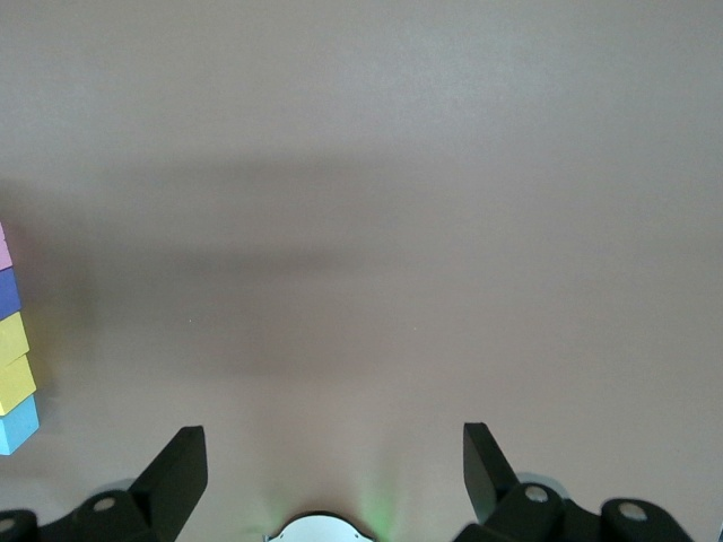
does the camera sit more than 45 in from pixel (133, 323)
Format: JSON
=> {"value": false}
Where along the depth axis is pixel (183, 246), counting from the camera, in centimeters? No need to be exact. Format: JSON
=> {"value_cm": 57}
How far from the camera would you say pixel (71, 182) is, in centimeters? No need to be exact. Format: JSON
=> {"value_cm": 54}
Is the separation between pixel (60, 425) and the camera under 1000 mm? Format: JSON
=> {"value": true}
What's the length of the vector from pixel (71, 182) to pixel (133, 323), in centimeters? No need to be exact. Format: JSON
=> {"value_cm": 20}
